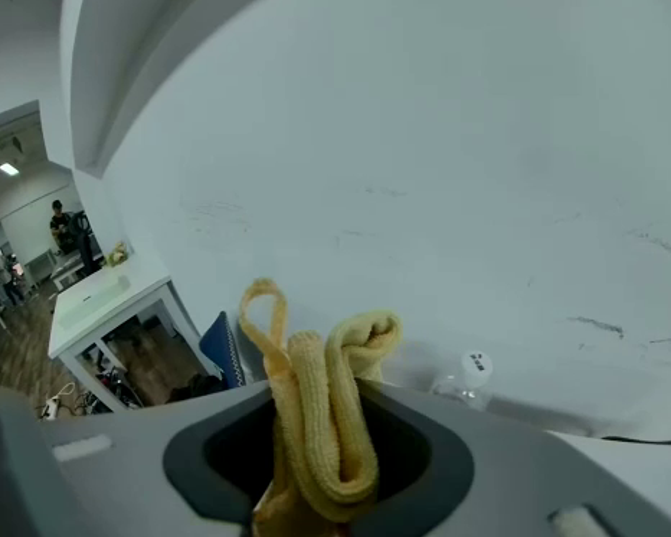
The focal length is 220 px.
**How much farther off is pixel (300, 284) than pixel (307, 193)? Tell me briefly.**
The additional distance from the camera to pixel (300, 284), beyond pixel (307, 193), is 0.083 m.

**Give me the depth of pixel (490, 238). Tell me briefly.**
From the viewpoint of this photo, pixel (490, 238) is 0.177 m away.

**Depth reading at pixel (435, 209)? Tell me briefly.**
Relative to the camera, pixel (435, 209) sits at a depth of 0.194 m.

